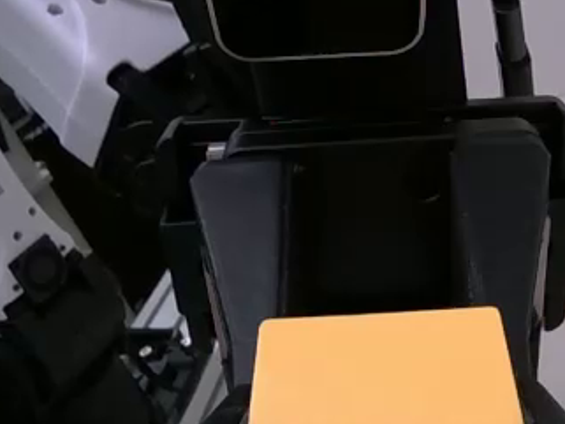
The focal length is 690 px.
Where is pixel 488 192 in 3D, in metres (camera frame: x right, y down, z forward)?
(0.040, -0.004, 0.130)

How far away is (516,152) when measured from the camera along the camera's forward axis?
13.7 centimetres

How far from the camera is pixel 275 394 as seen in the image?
85 mm

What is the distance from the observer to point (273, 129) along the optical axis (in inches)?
6.32

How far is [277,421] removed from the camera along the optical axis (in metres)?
0.082

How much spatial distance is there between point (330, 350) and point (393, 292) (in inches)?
3.01

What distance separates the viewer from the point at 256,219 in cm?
13.4

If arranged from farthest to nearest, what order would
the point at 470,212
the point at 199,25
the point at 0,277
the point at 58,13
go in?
the point at 0,277 > the point at 58,13 > the point at 199,25 > the point at 470,212

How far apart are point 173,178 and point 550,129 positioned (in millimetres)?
91

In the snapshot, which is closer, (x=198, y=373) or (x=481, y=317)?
(x=481, y=317)

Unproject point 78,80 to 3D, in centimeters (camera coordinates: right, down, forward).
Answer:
(-7.6, -5.1, 27.3)

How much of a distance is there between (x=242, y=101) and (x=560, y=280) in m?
0.123

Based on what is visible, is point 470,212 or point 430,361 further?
point 470,212

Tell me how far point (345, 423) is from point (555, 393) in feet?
1.325

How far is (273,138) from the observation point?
0.510 feet

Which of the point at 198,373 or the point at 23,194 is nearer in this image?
the point at 23,194

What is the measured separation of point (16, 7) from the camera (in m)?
0.278

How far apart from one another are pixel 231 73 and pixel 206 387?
397 millimetres

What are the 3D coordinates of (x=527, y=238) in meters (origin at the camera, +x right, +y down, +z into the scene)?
(0.045, 0.005, 0.122)

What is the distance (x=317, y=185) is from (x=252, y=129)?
23mm

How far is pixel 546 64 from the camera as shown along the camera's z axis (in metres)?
0.775

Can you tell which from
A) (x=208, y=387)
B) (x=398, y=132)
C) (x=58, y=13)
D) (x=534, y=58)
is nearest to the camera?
(x=398, y=132)

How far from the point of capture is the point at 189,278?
179 mm
